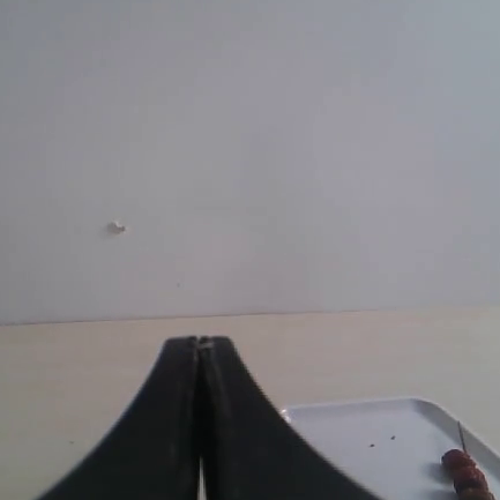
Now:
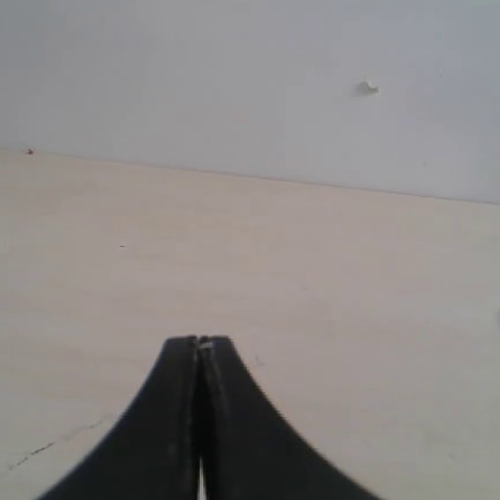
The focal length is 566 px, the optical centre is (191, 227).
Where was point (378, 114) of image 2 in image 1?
[127, 251]
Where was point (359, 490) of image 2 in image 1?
on the gripper
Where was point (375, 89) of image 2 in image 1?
[123, 228]
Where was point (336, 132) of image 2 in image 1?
[92, 271]
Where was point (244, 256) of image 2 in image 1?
[4, 420]
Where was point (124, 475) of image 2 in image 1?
on the gripper
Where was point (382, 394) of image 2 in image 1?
out of view
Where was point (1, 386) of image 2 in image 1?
out of view
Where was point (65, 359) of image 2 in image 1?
out of view
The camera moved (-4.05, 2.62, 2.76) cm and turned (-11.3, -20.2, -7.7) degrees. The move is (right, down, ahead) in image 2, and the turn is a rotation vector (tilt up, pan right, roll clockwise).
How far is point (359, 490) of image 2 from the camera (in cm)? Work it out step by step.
Same point in image 1: it moves with the camera, so can't triangulate
Depth: about 6.6 cm
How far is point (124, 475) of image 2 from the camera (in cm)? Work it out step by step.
Same point in image 1: it moves with the camera, so can't triangulate
Depth: about 6.9 cm
